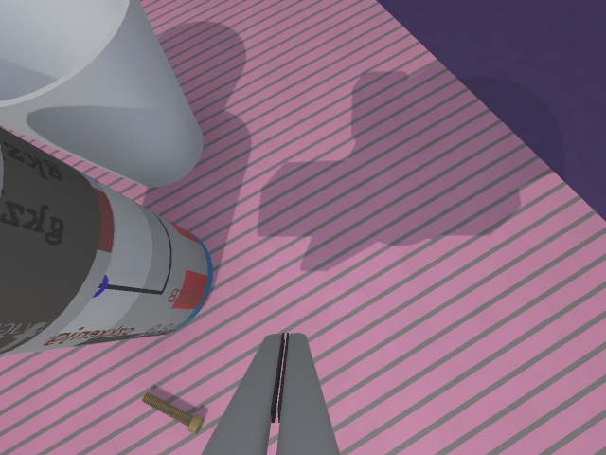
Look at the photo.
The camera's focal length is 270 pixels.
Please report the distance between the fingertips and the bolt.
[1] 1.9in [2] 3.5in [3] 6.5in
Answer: [2]
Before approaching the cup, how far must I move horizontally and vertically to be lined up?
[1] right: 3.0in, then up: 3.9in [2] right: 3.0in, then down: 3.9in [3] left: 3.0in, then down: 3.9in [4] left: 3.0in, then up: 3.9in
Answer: [4]
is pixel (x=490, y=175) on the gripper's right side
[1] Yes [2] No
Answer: [1]
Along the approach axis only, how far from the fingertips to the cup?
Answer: 0.6in
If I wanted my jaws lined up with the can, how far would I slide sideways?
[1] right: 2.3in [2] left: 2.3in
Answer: [2]
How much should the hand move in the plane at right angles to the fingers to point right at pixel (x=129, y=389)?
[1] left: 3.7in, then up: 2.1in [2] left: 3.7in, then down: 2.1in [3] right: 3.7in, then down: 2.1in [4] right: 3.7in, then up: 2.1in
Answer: [2]
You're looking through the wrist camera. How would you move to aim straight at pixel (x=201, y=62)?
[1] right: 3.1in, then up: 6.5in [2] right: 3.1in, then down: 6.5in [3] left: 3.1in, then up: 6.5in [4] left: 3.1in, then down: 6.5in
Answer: [3]
